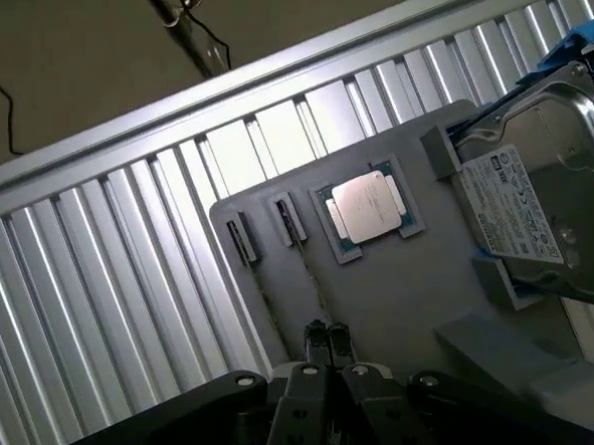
Input: How far is the hard drive near (x=537, y=205) from the processor chip near (x=368, y=207) in centimeters?
Output: Just about 10.6 centimeters.
Input: How far apart, point to point, are point (x=408, y=180) and point (x=559, y=275) in centimeters?
Output: It's about 11.7 centimeters.
Input: Work out how far point (x=559, y=275) is from the camera's viewpoint. [centimeters]
Output: Maybe 19.2 centimeters.
